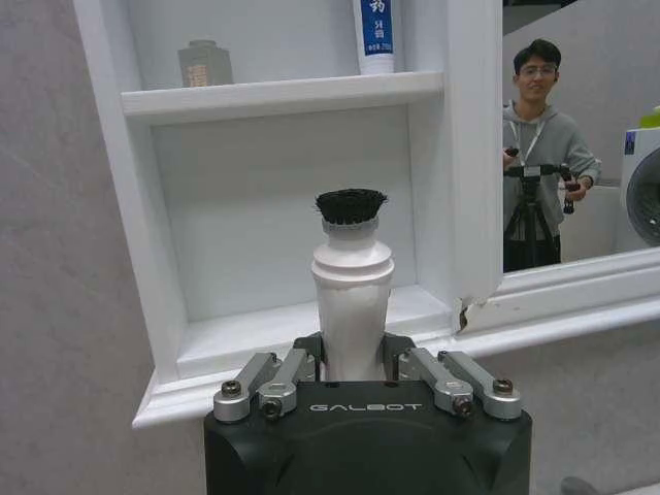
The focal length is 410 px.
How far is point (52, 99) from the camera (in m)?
0.368
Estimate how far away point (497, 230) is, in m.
0.371
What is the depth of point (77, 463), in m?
0.449
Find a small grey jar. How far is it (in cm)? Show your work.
Position in the image: (204, 62)
Opposite edges: (180, 66), (229, 60)
Span in pixels = √((229 − 180)² + (66 − 60)²) = 49 px
Real span ≈ 4.2 cm
Distance from the camera = focal length × real span / span in pixels = 410 × 4.2 / 49 = 35.1 cm
